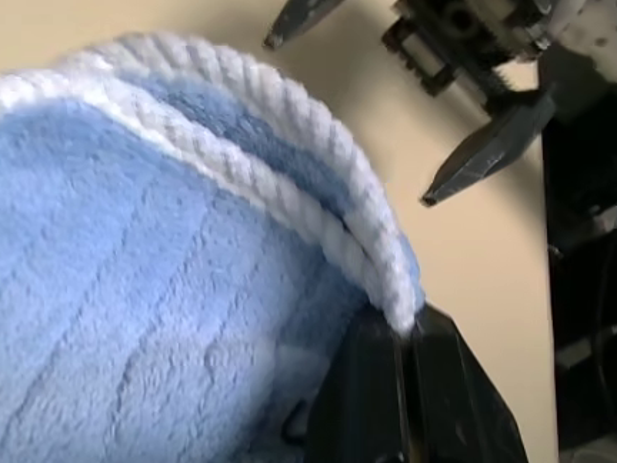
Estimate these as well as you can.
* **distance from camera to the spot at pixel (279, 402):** 116 millimetres
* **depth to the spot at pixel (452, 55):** 244 millimetres
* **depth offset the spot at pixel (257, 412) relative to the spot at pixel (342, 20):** -216 millimetres
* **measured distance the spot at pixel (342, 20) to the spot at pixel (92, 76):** 248 millimetres
